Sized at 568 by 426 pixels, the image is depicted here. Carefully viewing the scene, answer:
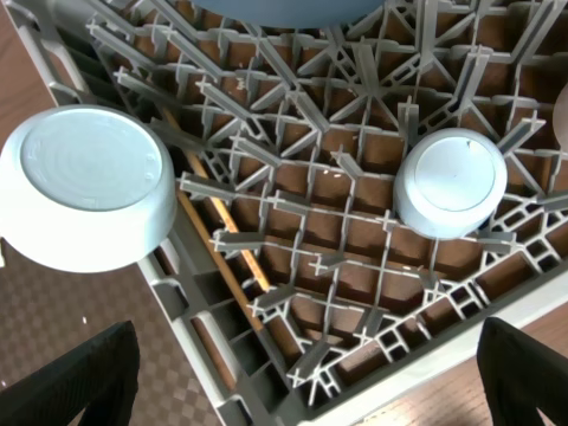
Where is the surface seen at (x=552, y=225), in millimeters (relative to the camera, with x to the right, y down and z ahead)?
(200, 9, 271)

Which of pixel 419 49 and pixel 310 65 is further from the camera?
pixel 310 65

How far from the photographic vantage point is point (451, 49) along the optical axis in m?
0.30

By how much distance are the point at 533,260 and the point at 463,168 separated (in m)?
0.12

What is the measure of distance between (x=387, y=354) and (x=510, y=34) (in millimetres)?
276

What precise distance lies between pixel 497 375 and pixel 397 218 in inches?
8.89

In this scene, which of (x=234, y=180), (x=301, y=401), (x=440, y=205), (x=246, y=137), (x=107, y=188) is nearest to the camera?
(x=440, y=205)

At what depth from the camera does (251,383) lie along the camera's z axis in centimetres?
29.2

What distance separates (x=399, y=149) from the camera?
0.32 m

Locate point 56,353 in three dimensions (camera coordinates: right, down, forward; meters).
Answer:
(-0.242, 0.150, 0.425)

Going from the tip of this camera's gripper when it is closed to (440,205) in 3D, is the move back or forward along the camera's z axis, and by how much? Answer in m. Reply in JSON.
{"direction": "forward", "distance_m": 0.119}

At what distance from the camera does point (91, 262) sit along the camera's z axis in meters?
0.26

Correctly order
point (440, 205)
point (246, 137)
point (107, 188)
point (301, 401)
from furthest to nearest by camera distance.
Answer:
point (301, 401)
point (246, 137)
point (107, 188)
point (440, 205)

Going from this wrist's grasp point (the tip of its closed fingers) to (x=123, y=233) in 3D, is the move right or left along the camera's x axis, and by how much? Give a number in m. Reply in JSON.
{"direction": "left", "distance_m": 0.109}

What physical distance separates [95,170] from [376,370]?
261mm

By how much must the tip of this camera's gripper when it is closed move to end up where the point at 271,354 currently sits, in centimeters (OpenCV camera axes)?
(-1.7, 8.7, 23.8)

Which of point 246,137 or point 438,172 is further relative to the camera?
point 246,137

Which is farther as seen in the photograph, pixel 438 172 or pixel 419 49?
pixel 419 49

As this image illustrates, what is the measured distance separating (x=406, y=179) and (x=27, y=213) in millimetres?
225

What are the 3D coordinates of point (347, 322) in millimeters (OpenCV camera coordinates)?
(55, 94, 327)

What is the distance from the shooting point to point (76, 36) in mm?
404

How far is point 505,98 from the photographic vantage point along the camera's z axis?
0.918 feet

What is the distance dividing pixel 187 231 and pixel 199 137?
9.5 centimetres

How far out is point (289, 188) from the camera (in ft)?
1.16

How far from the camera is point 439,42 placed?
0.30 meters

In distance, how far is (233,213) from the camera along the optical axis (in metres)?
0.37

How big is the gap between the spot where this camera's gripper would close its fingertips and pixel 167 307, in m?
0.20
